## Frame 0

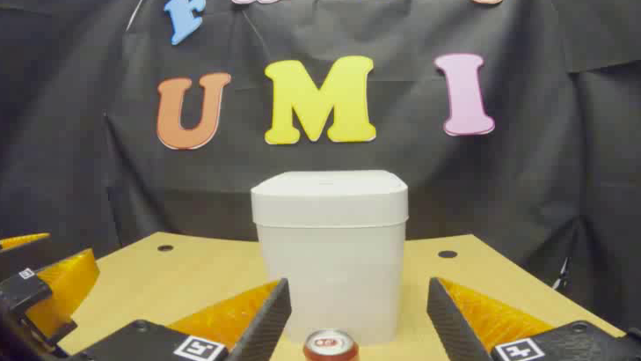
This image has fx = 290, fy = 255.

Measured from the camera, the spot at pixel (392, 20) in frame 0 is 78.2 cm away.
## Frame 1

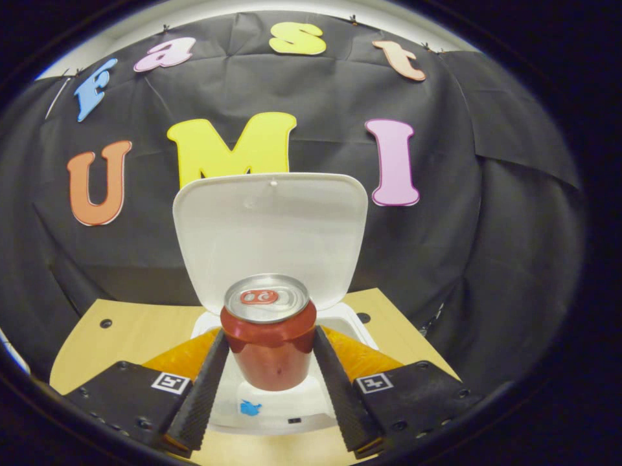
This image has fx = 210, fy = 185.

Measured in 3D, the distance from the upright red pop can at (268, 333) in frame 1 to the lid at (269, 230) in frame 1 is 11.8 cm.
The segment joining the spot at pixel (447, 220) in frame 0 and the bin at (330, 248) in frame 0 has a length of 63.2 cm.
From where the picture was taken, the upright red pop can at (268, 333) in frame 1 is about 10.2 cm away.
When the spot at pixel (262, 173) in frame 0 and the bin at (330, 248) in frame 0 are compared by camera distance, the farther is the spot at pixel (262, 173) in frame 0.
